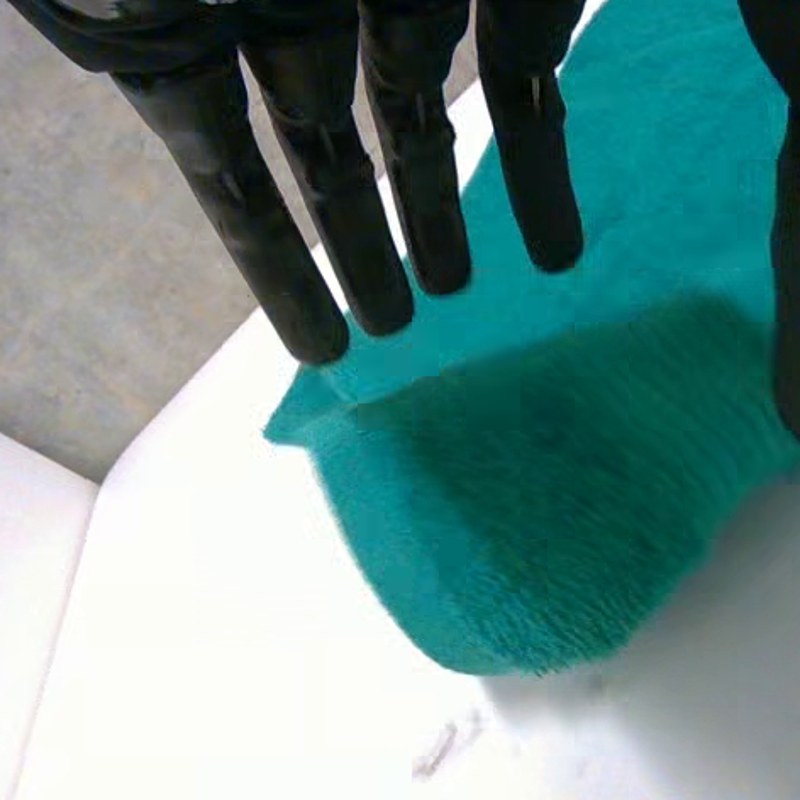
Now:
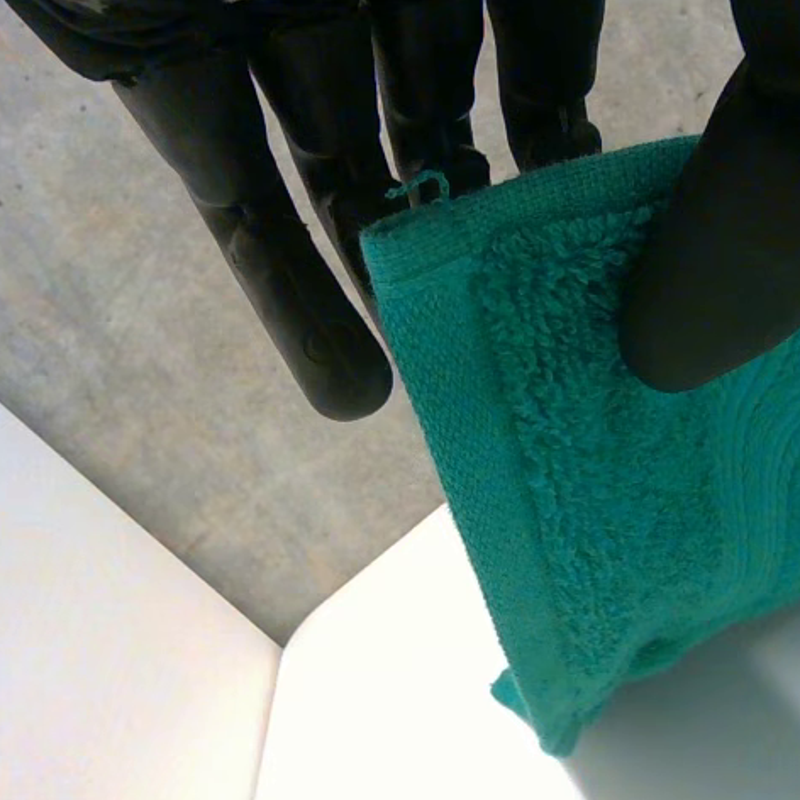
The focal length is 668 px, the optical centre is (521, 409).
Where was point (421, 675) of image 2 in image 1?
[214, 464]
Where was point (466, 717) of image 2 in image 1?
[248, 484]
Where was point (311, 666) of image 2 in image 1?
[122, 492]
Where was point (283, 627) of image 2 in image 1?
[99, 466]
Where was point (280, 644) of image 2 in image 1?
[96, 482]
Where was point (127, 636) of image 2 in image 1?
out of view
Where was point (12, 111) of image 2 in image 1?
out of view
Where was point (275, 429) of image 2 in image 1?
[29, 245]
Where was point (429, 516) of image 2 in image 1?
[239, 329]
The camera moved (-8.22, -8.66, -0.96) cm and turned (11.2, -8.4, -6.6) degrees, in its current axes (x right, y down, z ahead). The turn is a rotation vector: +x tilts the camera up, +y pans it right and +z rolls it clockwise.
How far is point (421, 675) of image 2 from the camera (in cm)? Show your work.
In image 1: (214, 464)
Lens distortion: small
With the camera's turn undone = (214, 464) rotated by (-11.2, 8.4, 6.6) degrees = (307, 563)
Disparity in x = 307 - 421 = -114 px
Pixels from centre = 307 - 521 = -214 px
Depth = (focal length * move right - pixels from centre * move ahead) / disparity = (668 * (-8.22) - (-214) * (-0.96)) / (-114) = (-5490.96 - 205.44) / (-114) = -5696.4 / (-114) = 50.0 cm
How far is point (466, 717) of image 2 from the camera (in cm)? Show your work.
In image 1: (248, 484)
Lens distortion: small
With the camera's turn undone = (248, 484) rotated by (-11.2, 8.4, 6.6) degrees = (335, 587)
Disparity in x = 335 - 466 = -131 px
Pixels from centre = 335 - 521 = -186 px
Depth = (focal length * move right - pixels from centre * move ahead) / disparity = (668 * (-8.22) - (-186) * (-0.96)) / (-131) = (-5490.96 - 178.56) / (-131) = -5669.52 / (-131) = 43.3 cm
